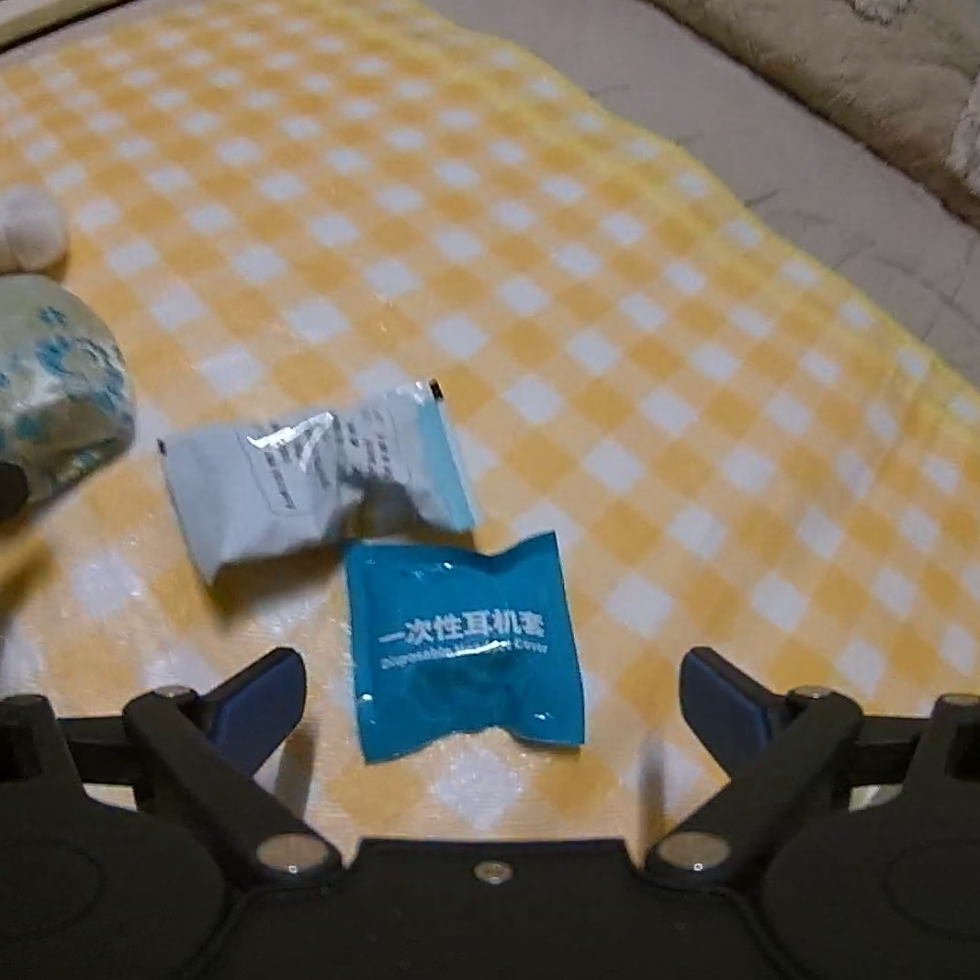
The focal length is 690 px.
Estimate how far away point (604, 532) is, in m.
0.23
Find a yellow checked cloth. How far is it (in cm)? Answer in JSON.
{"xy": [318, 199], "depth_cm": 28.9}
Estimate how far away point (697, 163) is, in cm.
37.1
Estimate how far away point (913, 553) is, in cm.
25.0
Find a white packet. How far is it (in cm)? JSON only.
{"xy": [256, 490], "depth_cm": 18.8}
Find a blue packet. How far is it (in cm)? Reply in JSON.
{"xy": [461, 638], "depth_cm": 18.5}
